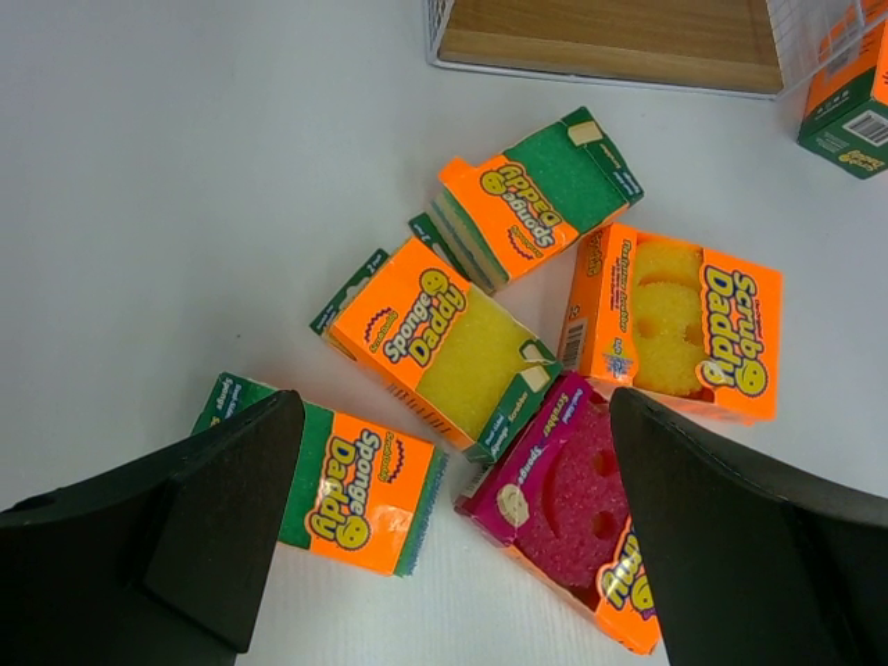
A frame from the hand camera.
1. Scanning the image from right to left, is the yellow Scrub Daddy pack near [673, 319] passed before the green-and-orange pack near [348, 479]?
yes
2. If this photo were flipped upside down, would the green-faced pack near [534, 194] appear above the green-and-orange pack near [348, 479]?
no
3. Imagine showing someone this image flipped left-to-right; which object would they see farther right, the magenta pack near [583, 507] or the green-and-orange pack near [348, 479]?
the green-and-orange pack
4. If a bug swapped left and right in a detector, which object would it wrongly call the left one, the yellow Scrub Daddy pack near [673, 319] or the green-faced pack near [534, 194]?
the yellow Scrub Daddy pack
